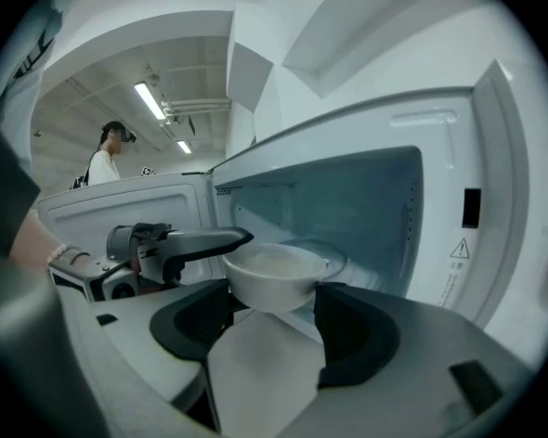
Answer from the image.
Depth-wise, which is further back, pixel (149, 159) or pixel (152, 133)?
Answer: pixel (149, 159)
For pixel (304, 116) and pixel (190, 98), which is farther from the camera?
Answer: pixel (190, 98)
Tell me the distance between pixel (152, 133) and pixel (369, 169). Measure in cm.
Answer: 491.4 cm
Say whether pixel (238, 88) is located less than 100 cm from the camera that shot this.
Answer: yes
What's farther from the viewpoint: pixel (369, 169) or pixel (319, 142)?
Answer: pixel (369, 169)
Estimate how far pixel (149, 159) lies from pixel (190, 98) in the physical scene. Measure in cm.
Answer: 288.8 cm
